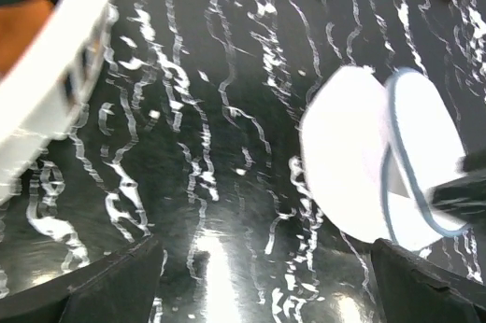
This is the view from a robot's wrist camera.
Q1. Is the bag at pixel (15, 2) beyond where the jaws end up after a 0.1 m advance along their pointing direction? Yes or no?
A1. no

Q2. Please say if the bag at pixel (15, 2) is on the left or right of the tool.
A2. left

